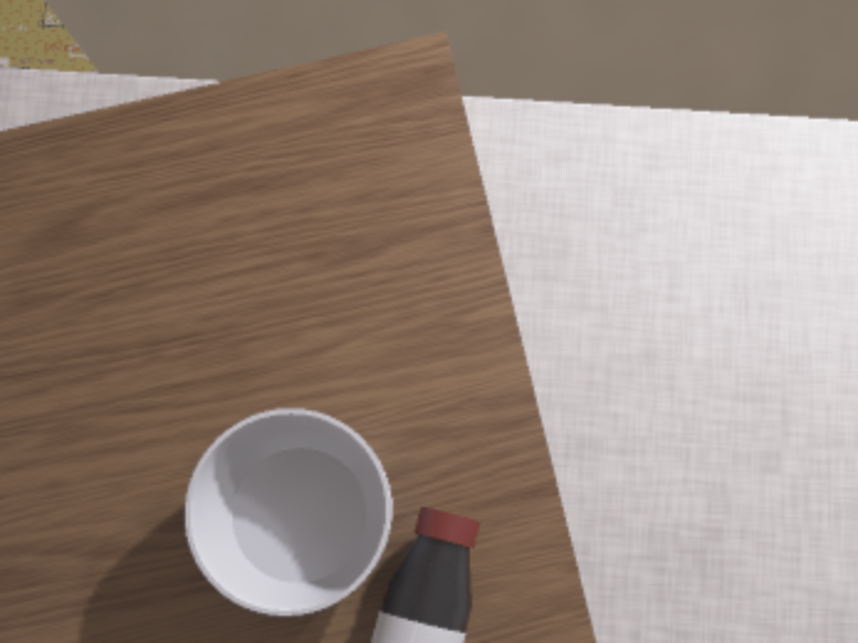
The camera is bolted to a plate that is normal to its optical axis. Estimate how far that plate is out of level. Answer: approximately 13°
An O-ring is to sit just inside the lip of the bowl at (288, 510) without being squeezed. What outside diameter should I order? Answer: approximately 9.2 cm
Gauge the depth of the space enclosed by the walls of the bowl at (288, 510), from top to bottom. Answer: approximately 3.3 cm
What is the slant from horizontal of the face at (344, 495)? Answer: approximately 0°
